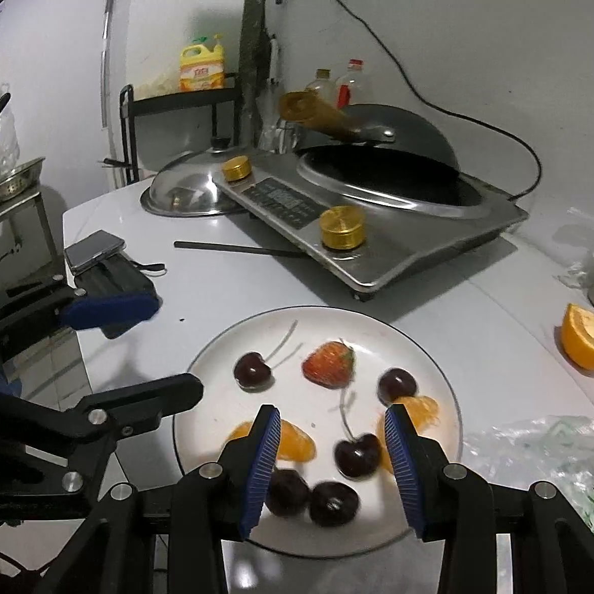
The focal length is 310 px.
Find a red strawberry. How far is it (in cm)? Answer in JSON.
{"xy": [329, 367], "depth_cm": 21.3}
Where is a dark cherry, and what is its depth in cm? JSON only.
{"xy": [335, 502], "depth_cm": 14.7}
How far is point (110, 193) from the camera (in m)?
0.532
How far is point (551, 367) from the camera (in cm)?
27.9
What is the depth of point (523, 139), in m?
0.430
